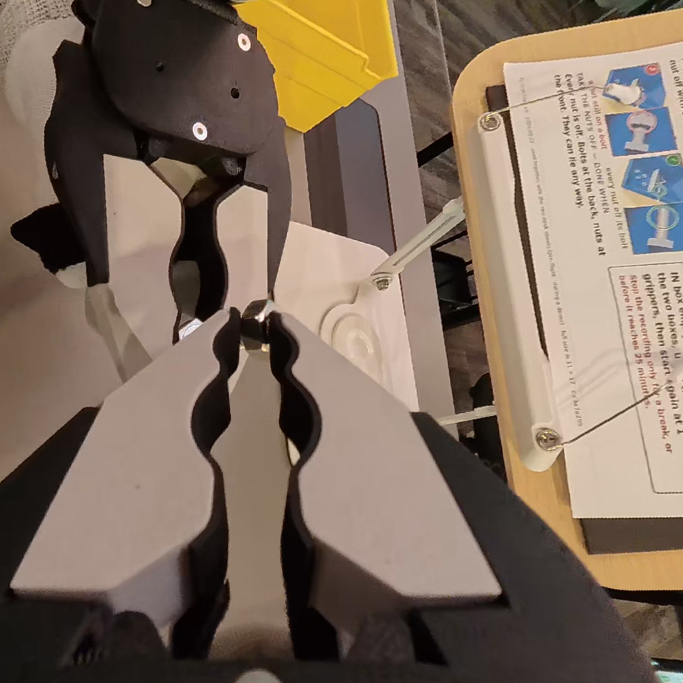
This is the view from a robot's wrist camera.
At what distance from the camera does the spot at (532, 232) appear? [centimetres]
32.0 centimetres

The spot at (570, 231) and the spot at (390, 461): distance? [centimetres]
27.8 centimetres

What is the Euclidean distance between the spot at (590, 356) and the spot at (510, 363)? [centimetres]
4.4 centimetres

